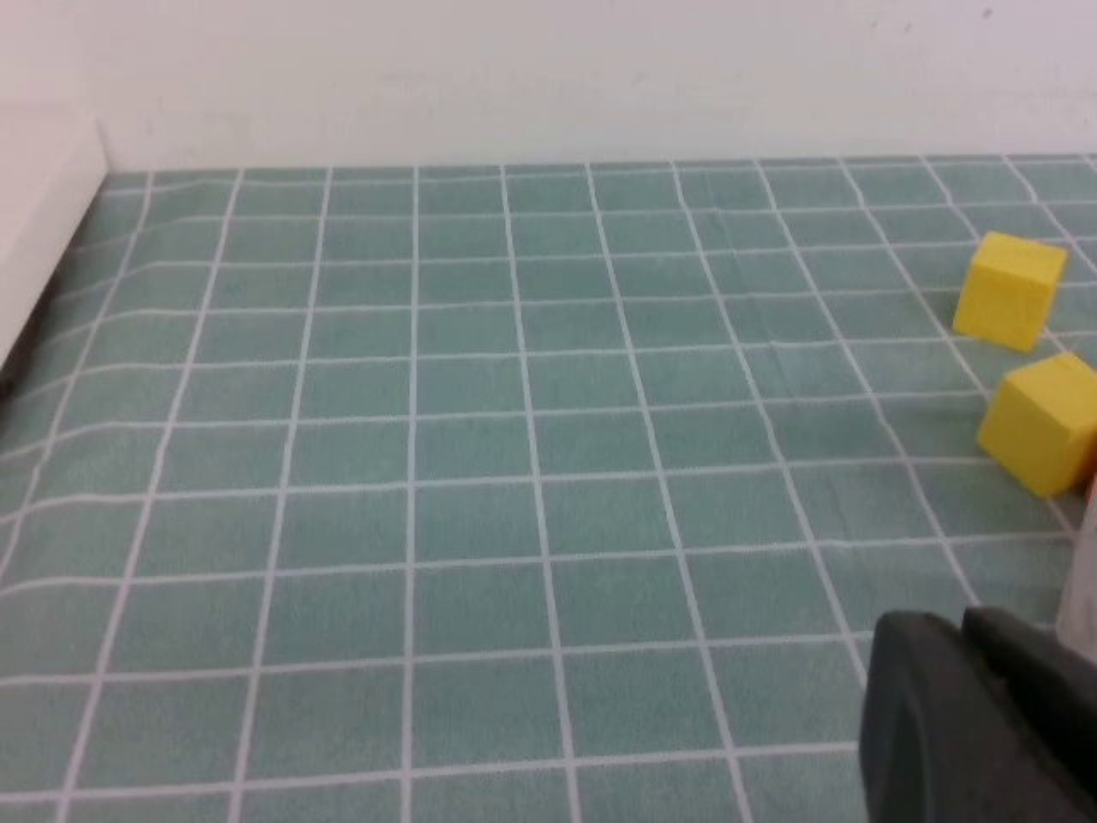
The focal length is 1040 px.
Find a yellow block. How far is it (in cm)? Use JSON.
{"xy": [1015, 273], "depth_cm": 46.6}
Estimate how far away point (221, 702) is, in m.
0.332
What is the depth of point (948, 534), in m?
0.393
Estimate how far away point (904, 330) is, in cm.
49.5
